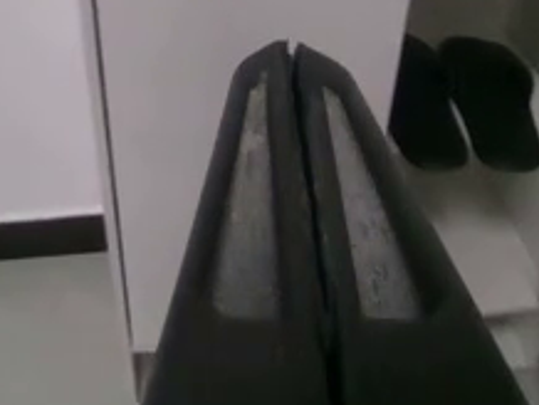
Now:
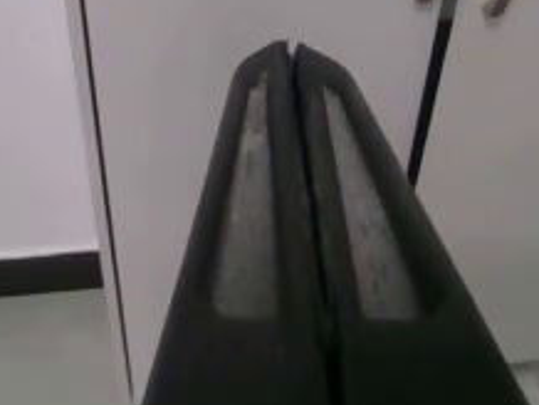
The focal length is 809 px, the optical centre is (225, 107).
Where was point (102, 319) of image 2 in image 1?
[106, 283]
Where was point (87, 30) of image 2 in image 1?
out of view
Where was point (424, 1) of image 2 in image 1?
out of view
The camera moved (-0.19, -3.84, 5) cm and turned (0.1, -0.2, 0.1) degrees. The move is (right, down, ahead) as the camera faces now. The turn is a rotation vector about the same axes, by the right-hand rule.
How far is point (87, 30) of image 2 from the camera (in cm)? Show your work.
Match in image 1: out of view, so can't triangulate
Estimated depth ≈ 49.5 cm
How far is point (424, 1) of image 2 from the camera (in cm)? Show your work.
Match in image 1: out of view, so can't triangulate
Estimated depth ≈ 52.8 cm
